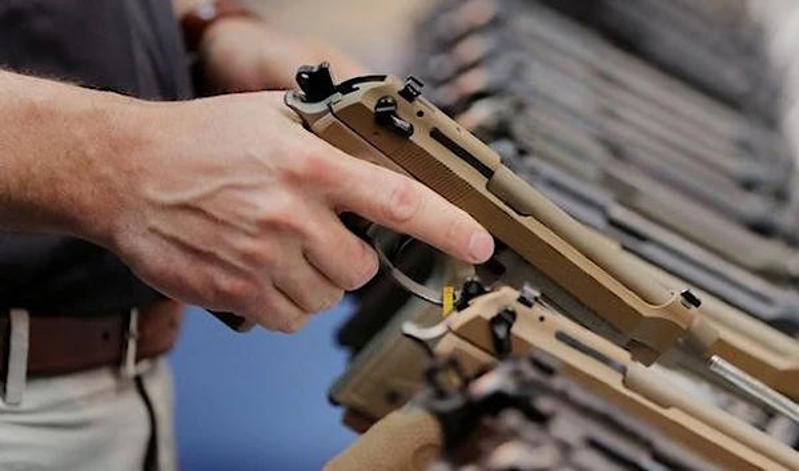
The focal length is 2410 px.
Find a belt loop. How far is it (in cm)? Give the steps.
Location: (131, 346)
Edge pixels: (127, 377), (133, 308)
Span in pixels = sqrt((133 - 127)**2 + (377 - 308)**2) = 69 px
Actual span ~ 4.4 cm
Distance from the camera = focal length * actual span / span in pixels = 2410 * 4.4 / 69 = 153.7 cm
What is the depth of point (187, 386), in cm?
205.6
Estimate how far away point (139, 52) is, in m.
1.54
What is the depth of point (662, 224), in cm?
188.3
